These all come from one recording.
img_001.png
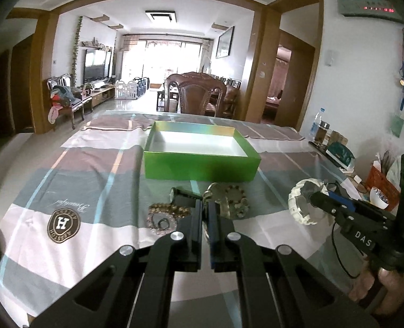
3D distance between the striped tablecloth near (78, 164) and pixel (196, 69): 5.97 metres
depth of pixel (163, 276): 0.05 metres
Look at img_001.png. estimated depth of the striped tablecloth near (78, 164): 0.35 metres
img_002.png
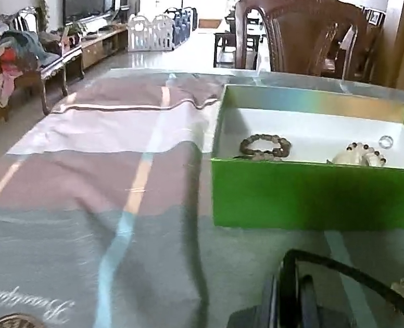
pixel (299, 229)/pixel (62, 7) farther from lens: pixel (62, 7)
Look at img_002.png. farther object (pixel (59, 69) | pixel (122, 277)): pixel (59, 69)
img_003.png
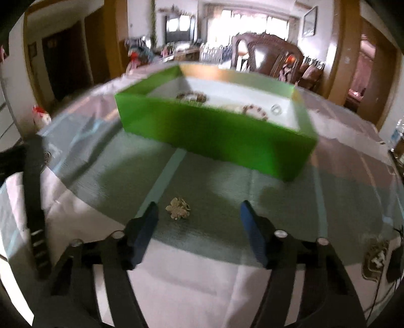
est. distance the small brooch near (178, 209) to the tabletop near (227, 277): 0.08 metres
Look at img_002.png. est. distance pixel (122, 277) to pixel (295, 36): 0.97 metres
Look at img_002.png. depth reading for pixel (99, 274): 0.25 metres
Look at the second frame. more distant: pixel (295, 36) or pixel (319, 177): pixel (295, 36)
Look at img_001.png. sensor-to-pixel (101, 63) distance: 3.48 metres
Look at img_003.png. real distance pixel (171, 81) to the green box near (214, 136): 0.22 metres
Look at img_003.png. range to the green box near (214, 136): 0.18 metres
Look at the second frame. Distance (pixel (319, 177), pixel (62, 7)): 4.36 metres
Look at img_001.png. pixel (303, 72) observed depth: 2.40 metres
